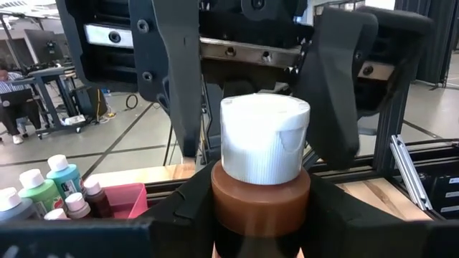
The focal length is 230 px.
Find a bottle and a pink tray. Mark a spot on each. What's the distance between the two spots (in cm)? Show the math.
Bottle: pixel (40, 190), depth ≈ 38.6 cm
Pink tray: pixel (126, 196), depth ≈ 50.4 cm
Gap in the image plane ≈ 10.1 cm
Depth gap = 50.4 - 38.6 = 11.8 cm
Straight-line distance = sqrt(gap in the image plane^2 + depth gap^2) = sqrt(10.1^2 + 11.8^2) = 15.5 cm
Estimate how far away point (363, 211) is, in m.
0.062
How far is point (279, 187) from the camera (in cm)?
7.0
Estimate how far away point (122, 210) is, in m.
0.511
